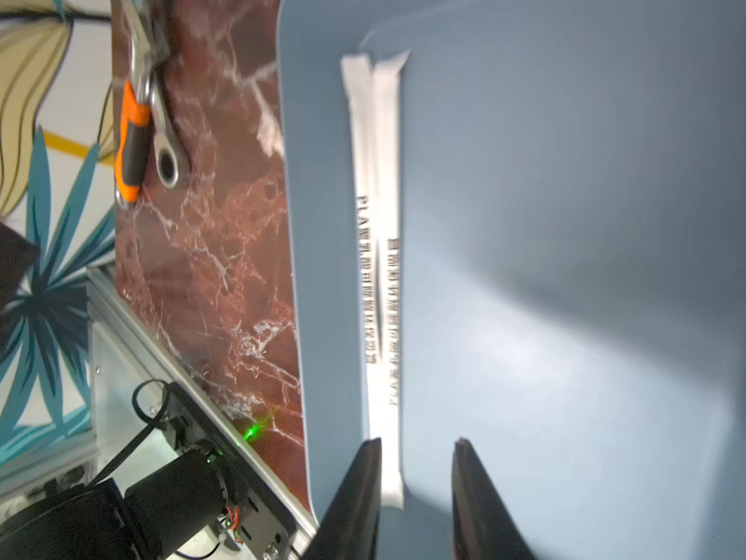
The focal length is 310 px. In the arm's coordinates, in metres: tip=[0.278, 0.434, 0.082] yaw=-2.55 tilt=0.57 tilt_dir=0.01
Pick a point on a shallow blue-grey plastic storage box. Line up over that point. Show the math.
Shallow blue-grey plastic storage box: at (637, 144)
Going straight down, the gripper lands at: (483, 365)
Offset right in the image ~ 0.054 m
Offset up in the image ~ 0.091 m
Image right, in the arm's axes = (cos(yaw), sin(yaw)) = (cos(-2.55), sin(-2.55)) = (-0.830, -0.558)
Image up, in the arm's axes = (-sin(yaw), cos(yaw)) = (0.558, -0.830)
Move = offset right * image right + offset up * image up = 0.054 * (-0.830, -0.558) + 0.091 * (0.558, -0.830) = (0.006, -0.106) m
Goal = tip + move = (0.278, 0.434) + (0.006, -0.106) = (0.284, 0.328) m
Length of the move = sqrt(0.006**2 + (-0.106)**2) = 0.106 m
Lined up to begin with (within 0.02 m)? 0.106 >= 0.02, so no
